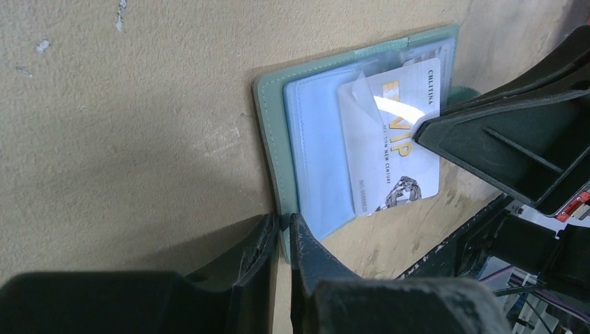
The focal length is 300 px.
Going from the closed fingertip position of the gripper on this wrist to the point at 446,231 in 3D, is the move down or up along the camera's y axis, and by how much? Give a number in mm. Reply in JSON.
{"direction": "down", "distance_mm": 43}

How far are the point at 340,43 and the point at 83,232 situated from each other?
0.131 metres

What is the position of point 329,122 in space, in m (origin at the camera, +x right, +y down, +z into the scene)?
(0.015, -0.023, 0.146)

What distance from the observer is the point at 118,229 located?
107 millimetres

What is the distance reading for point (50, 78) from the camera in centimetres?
8.2

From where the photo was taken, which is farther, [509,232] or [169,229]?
[509,232]

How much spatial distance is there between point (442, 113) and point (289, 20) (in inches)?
3.99

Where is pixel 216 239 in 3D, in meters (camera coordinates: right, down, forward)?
(-0.038, 0.031, 0.136)

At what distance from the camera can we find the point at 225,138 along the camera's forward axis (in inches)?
4.78

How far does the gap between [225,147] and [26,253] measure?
2.83 inches

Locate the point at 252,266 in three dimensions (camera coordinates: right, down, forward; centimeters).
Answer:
(-1.3, 2.6, 8.1)

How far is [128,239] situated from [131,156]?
0.032 m

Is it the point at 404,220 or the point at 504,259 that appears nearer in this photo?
the point at 404,220

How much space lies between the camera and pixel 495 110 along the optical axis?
155 mm

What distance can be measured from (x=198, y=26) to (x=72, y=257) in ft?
0.294

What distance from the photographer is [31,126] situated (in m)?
0.083

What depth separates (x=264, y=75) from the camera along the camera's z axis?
120 mm

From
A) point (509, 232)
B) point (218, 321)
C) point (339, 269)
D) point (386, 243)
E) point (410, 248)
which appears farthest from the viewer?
point (509, 232)

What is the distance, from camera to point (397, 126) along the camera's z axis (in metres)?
0.165

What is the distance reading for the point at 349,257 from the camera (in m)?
0.216

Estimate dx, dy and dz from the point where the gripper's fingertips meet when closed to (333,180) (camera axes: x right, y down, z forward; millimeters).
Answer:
(26, -19, 14)

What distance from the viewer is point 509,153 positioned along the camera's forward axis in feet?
0.551

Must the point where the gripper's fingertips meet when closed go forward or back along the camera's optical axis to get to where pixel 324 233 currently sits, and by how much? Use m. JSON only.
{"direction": "forward", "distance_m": 0.028}

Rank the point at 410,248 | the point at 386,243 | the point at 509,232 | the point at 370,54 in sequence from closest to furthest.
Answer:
the point at 370,54 → the point at 386,243 → the point at 410,248 → the point at 509,232

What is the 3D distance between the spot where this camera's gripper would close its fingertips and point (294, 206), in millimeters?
10

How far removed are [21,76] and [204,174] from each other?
0.202 ft

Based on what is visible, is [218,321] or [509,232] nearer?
[218,321]
